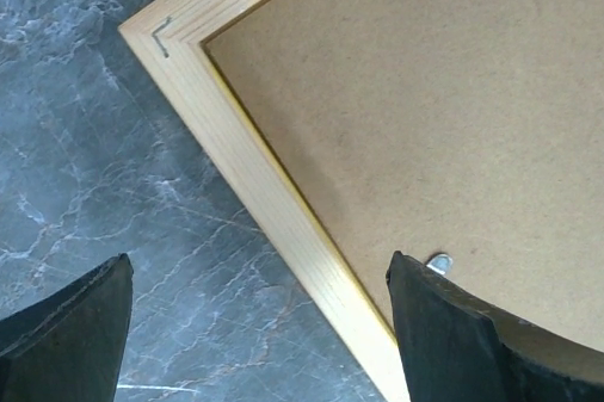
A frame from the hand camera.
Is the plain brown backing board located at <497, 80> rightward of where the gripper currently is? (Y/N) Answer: Y.
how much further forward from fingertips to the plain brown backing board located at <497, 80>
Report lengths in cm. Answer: 5.5
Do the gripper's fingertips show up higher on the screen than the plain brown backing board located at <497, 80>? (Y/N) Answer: N.
